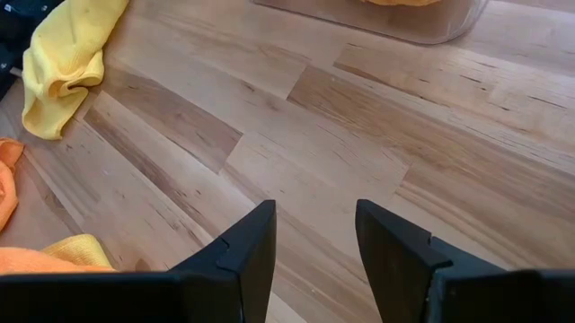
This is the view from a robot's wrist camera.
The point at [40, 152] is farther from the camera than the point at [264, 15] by 8.1 cm.
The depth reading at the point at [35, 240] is 33.3 cm.
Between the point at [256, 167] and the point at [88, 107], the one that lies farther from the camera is the point at [88, 107].
